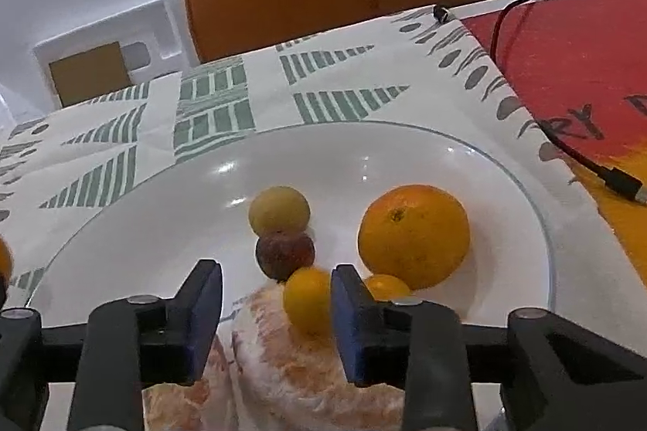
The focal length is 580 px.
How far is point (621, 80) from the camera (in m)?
0.316
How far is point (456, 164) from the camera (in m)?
0.232
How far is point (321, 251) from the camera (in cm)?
25.2
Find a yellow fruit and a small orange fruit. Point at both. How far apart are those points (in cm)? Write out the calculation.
Yellow fruit: at (305, 294), depth ~ 19.2 cm
Small orange fruit: at (417, 232), depth ~ 20.1 cm
Offset across the image ~ 4.5 cm
Depth offset = 20.1 - 19.2 = 0.9 cm
Distance = sqrt(offset across the image**2 + depth offset**2) = sqrt(4.5**2 + 0.9**2) = 4.6 cm
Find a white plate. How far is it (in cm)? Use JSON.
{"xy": [189, 211], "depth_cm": 27.9}
